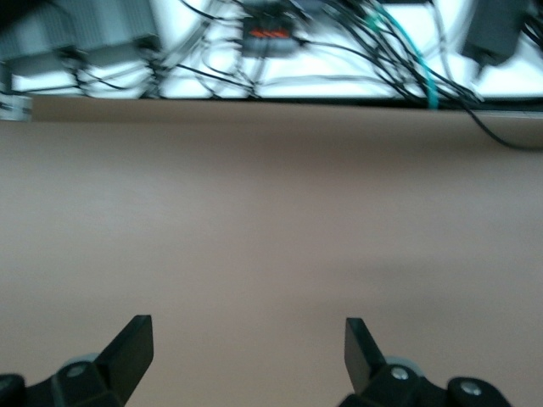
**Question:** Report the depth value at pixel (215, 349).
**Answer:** Approx. 51.7 cm.

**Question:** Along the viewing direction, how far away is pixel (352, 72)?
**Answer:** Approx. 55.2 cm.

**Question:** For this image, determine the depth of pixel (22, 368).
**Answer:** Approx. 50.7 cm.

